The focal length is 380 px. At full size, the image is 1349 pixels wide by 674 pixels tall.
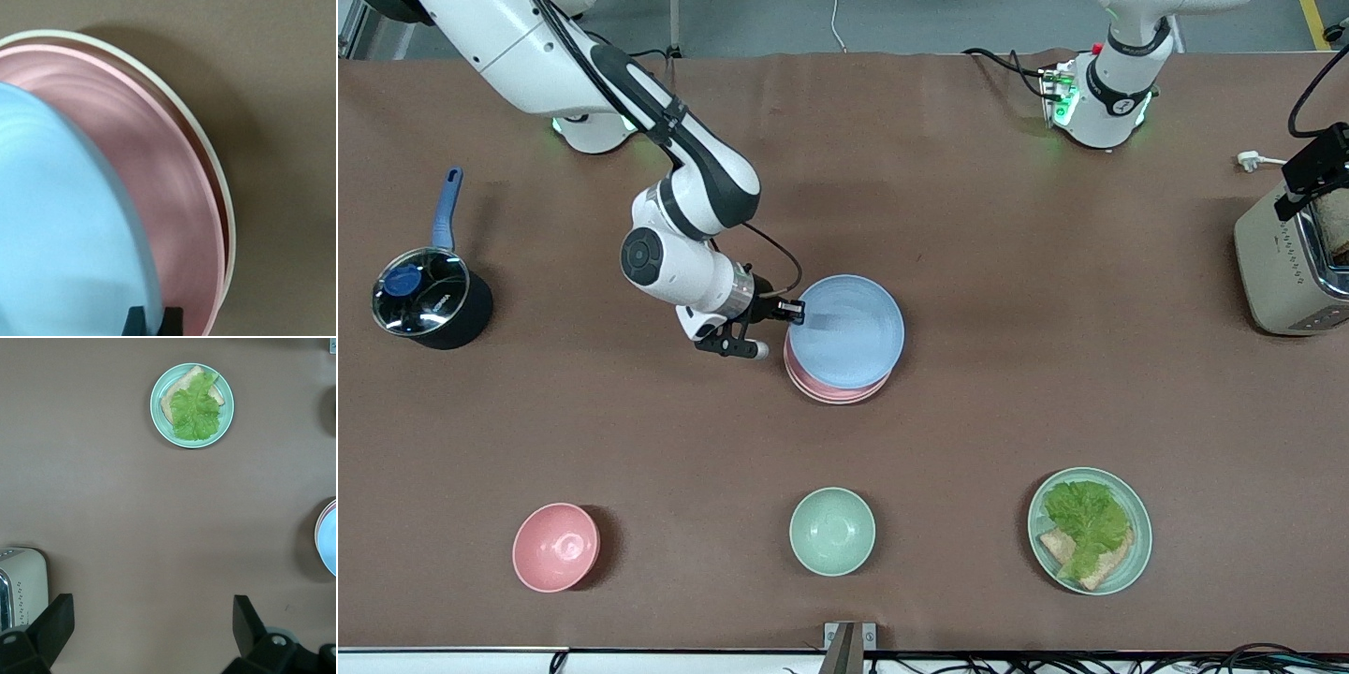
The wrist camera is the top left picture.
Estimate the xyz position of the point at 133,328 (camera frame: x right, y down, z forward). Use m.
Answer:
(-0.013, 0.059, 0.137)

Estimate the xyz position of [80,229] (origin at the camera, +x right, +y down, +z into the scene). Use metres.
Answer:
(-0.045, 0.031, 0.194)

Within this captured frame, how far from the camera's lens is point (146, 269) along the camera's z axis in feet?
0.440

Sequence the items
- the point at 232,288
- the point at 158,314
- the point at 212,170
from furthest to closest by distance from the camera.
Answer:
the point at 232,288, the point at 212,170, the point at 158,314

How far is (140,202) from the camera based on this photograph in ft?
0.624

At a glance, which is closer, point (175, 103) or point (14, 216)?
point (175, 103)

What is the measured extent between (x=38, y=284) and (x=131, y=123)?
0.107 meters

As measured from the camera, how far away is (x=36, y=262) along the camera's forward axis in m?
0.213

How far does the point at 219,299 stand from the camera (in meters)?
0.180

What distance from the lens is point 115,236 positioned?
0.186 metres

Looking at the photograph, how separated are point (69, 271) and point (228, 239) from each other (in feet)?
0.284

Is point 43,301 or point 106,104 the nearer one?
point 106,104

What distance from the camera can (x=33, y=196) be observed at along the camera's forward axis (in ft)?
0.664

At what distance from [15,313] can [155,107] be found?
0.495ft

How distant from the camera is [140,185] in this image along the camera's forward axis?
0.620 feet

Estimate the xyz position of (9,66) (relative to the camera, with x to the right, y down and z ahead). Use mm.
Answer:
(-83, -53, 206)

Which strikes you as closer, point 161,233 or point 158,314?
point 158,314

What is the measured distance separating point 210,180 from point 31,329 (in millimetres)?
142

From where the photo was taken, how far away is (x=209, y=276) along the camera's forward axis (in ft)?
0.593

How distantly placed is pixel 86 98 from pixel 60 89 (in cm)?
1.7

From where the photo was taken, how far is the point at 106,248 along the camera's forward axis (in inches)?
7.44

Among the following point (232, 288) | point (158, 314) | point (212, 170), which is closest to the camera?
point (158, 314)

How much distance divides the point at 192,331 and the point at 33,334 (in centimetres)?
10.2
